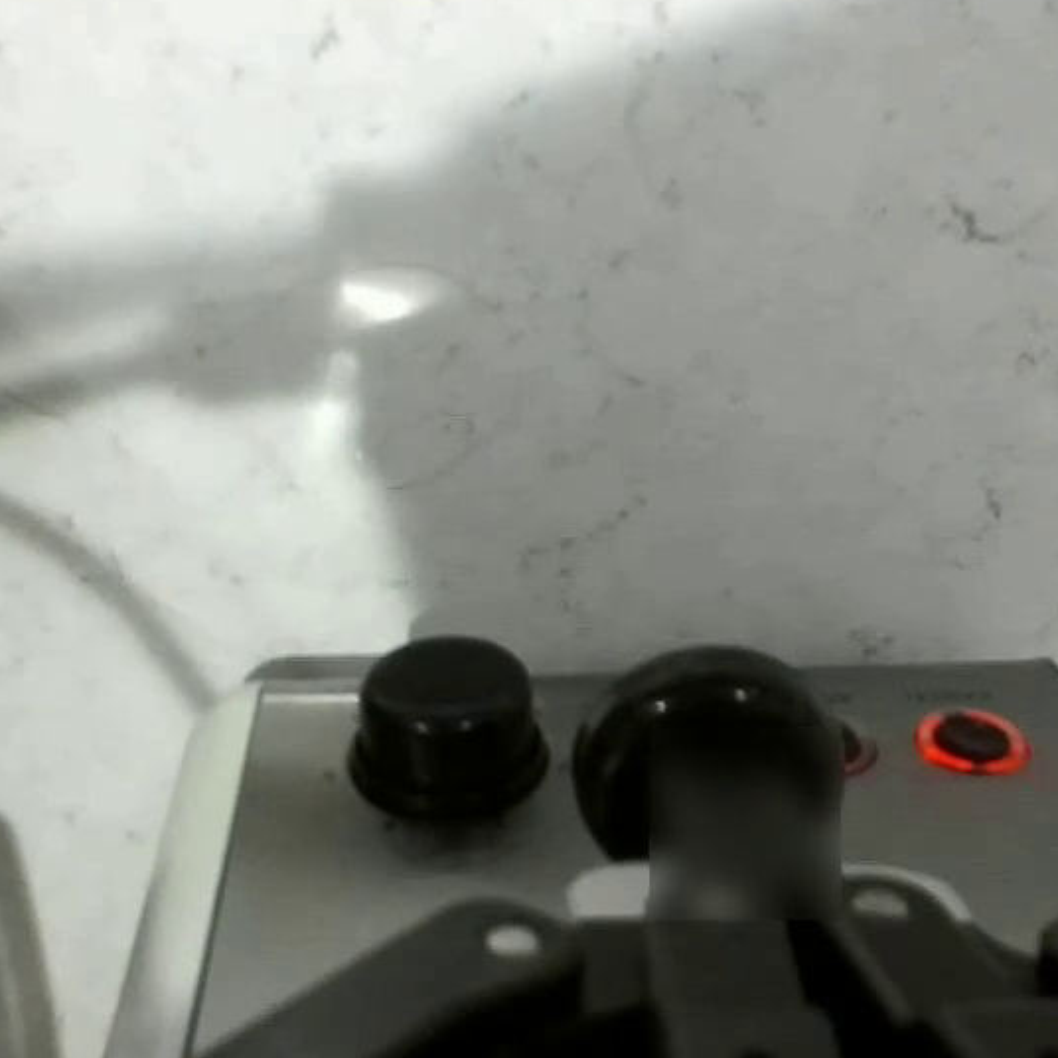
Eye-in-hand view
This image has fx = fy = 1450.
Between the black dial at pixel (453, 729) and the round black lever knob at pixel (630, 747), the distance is 3.5 cm.
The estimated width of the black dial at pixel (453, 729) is 2.7 cm.
